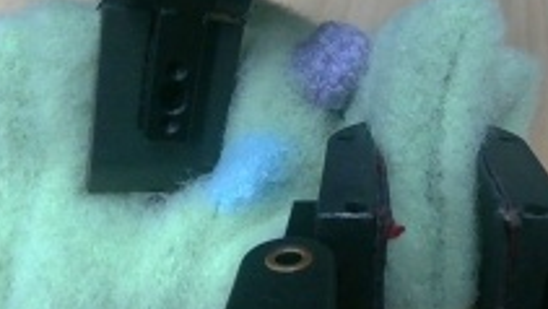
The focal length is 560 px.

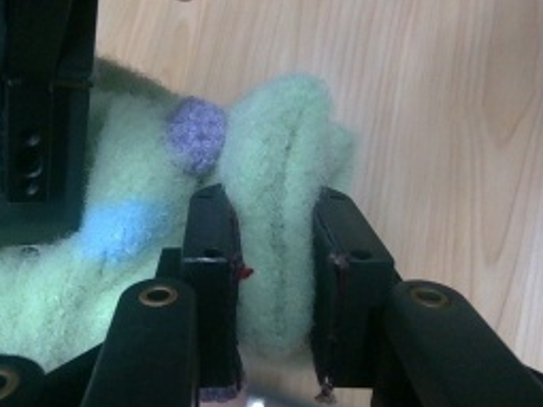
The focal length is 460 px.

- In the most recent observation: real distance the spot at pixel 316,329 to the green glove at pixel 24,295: 5.9 centimetres
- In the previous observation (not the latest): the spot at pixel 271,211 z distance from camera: 10.0 centimetres
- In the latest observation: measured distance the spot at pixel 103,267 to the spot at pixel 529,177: 20.6 centimetres
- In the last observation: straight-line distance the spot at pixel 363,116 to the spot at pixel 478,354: 22.1 centimetres
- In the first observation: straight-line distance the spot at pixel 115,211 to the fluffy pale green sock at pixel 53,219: 1.0 centimetres
